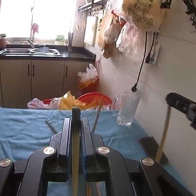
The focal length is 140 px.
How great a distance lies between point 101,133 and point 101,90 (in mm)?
862

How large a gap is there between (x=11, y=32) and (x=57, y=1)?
0.819 m

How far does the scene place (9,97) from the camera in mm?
1448

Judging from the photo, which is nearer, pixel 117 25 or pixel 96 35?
pixel 117 25

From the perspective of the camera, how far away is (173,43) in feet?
1.958

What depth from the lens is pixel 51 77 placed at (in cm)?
151.4

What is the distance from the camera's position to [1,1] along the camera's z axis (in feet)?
4.398

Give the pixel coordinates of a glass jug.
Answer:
(127, 110)

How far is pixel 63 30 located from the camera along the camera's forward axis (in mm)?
1891

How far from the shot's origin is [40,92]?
1555 mm

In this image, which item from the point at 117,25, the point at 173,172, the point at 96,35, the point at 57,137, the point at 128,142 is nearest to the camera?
the point at 57,137

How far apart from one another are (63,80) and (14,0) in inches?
55.76

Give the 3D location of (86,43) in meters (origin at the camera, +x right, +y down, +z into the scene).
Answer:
(-0.150, -0.744, 1.874)

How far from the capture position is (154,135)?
0.751m

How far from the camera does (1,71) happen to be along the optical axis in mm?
1274

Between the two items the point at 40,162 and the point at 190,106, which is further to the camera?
the point at 190,106

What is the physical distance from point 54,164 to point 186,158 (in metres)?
0.678

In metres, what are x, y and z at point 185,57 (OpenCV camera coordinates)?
(0.406, -0.168, 0.545)
